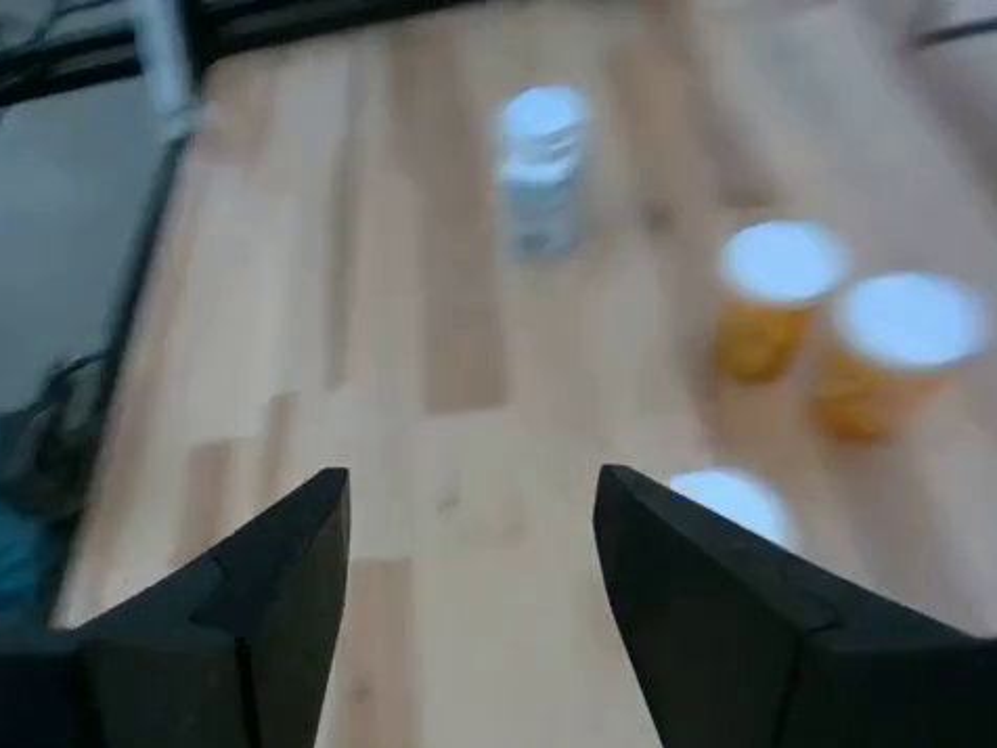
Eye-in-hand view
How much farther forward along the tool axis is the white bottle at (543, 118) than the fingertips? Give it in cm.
Around 27 centimetres forward.
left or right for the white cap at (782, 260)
Right.
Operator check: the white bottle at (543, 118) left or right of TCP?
Pretty sure it's right.
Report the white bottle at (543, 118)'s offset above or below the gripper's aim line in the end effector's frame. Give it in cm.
You'd move 6 centimetres up.
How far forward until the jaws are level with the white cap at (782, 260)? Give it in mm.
192 millimetres from the fingertips.
